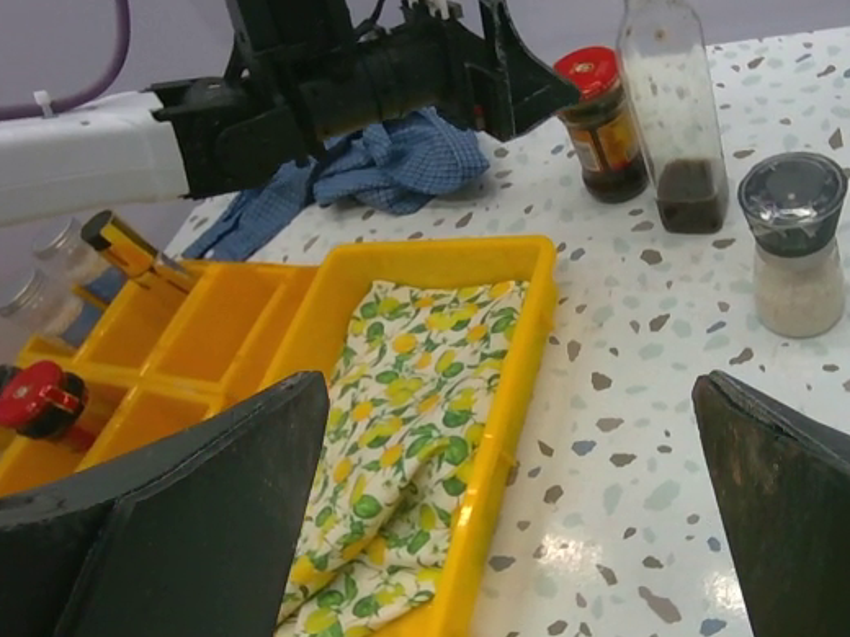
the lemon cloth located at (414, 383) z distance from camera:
21.5 inches
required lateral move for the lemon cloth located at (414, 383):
Left
